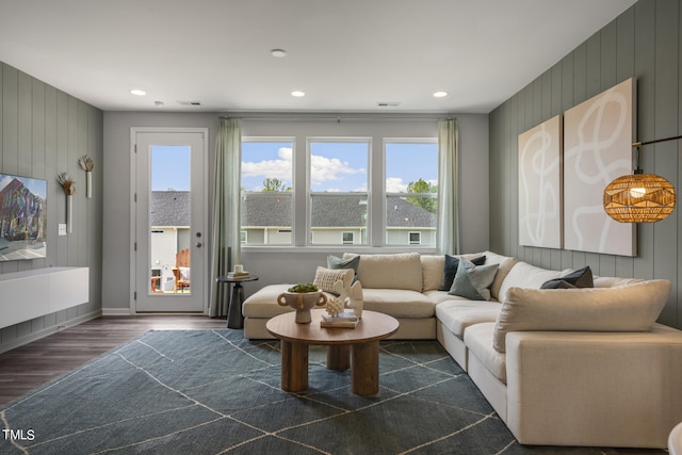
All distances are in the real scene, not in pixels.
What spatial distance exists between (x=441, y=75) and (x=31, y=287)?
13.8 feet

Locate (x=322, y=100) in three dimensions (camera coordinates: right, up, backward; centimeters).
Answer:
(-22, 152, -459)

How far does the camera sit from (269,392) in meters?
2.64

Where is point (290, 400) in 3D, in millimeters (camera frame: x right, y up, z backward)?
(-334, -1139, -2535)

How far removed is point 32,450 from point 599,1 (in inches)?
166

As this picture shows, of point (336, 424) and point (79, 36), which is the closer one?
point (336, 424)

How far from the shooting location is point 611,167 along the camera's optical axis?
272cm

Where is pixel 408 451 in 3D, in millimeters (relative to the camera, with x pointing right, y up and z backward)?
(348, -1150, -1974)

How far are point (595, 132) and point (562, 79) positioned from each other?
0.78 meters

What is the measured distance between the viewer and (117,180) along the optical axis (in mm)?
5012

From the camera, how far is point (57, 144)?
13.8ft

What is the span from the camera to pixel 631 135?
8.32 ft

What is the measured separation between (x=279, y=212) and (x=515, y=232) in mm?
2915

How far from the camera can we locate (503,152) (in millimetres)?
4664

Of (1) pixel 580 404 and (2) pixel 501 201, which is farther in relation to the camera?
(2) pixel 501 201

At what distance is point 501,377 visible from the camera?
2191 mm

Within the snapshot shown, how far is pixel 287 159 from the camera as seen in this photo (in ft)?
16.9

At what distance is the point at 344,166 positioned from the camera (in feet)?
17.0

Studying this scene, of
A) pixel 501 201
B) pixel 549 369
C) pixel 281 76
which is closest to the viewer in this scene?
pixel 549 369

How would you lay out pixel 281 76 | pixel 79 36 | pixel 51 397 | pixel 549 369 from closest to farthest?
1. pixel 549 369
2. pixel 51 397
3. pixel 79 36
4. pixel 281 76

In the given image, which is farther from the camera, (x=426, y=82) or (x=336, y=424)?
(x=426, y=82)

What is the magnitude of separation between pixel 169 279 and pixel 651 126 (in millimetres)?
5124

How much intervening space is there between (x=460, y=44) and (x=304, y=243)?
2.98 m
